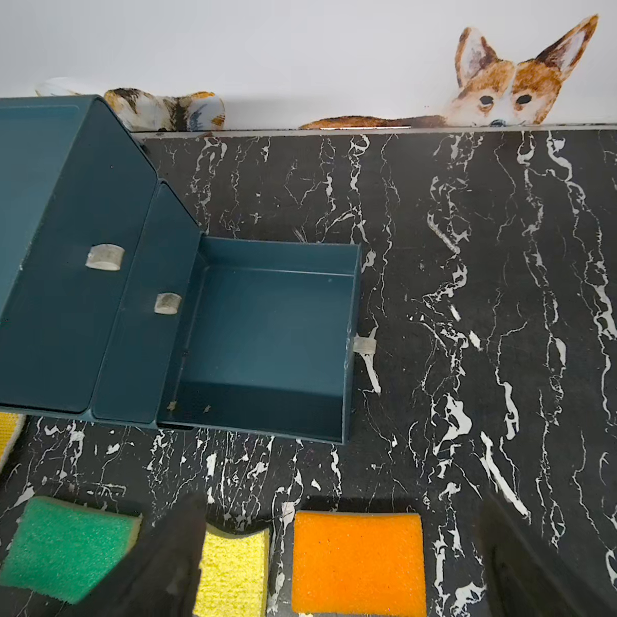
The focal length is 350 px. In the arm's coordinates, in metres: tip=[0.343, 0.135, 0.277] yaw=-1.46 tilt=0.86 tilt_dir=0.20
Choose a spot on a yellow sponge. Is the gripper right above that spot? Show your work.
Yellow sponge: at (231, 594)
Spot straight below the gripper: (372, 478)
Gap right in the picture ≈ -0.123 m
Gap up in the picture ≈ -0.088 m
Picture right, in the arm's axes = (cos(yaw), sin(yaw)) = (cos(-1.46), sin(-1.46)) = (0.111, -0.994)
Picture up, in the arm's axes = (-sin(yaw), cos(yaw)) = (0.994, 0.111)
Move = gap right × picture right + gap up × picture up = -0.123 × (0.111, -0.994) + (-0.088) × (0.994, 0.111) = (-0.101, 0.112) m
Target = tip + move = (0.343, 0.135) + (-0.101, 0.112) = (0.242, 0.247) m
Distance to move = √((-0.101)² + 0.112²) = 0.151 m
Lined up (within 0.02 m)? 0.151 ≥ 0.02, so no
